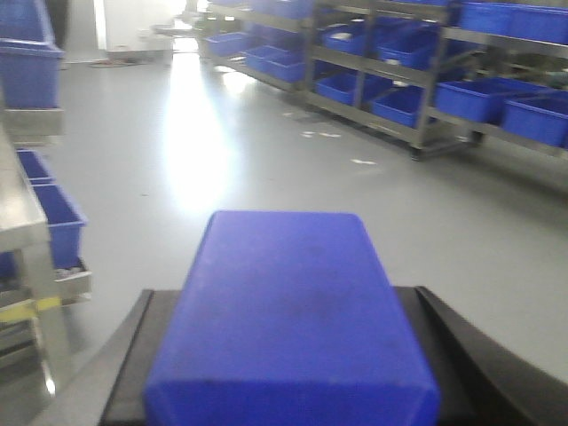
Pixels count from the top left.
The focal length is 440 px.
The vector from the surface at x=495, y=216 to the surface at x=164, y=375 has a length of 98.8 inches.
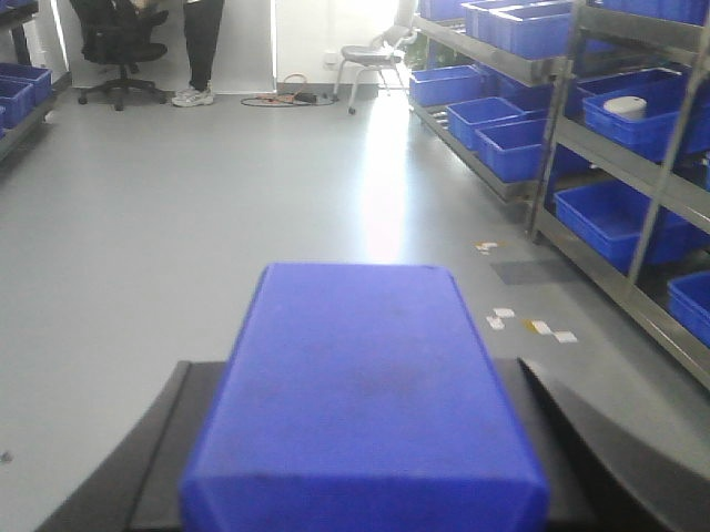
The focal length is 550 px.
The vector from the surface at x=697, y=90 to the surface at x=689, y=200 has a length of 12.4 inches.
